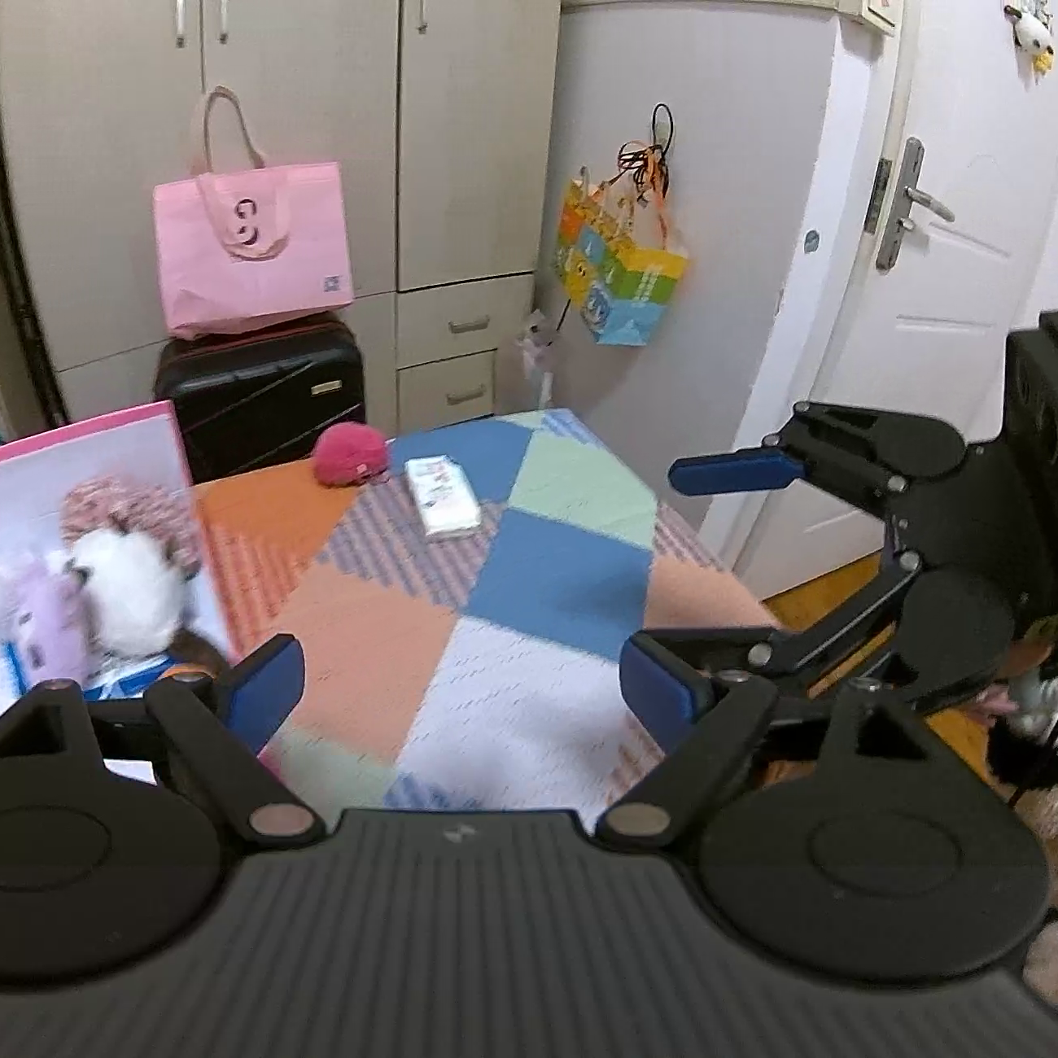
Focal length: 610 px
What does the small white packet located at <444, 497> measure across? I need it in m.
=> about 0.048 m
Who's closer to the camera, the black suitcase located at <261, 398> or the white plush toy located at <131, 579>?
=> the white plush toy
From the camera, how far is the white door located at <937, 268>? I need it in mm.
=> about 763 mm
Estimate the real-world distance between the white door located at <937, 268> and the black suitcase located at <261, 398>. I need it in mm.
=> about 1209 mm
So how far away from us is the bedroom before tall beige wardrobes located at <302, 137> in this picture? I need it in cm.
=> about 90.7 cm
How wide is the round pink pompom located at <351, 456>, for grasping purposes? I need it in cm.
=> about 6.5 cm
